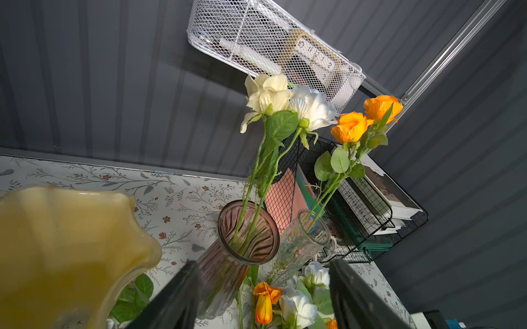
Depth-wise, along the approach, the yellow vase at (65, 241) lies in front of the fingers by 77 millimetres.
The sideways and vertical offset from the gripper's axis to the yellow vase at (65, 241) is 210 millimetres to the left and 69 millimetres down.
